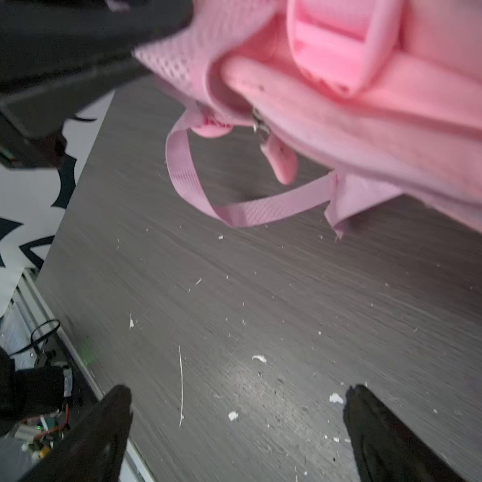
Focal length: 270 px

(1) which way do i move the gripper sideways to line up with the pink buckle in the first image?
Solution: right
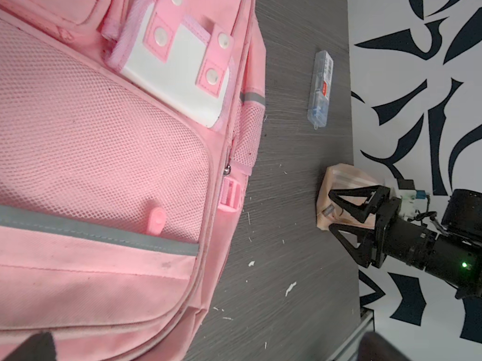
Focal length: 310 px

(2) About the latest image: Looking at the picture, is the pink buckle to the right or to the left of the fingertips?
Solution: left
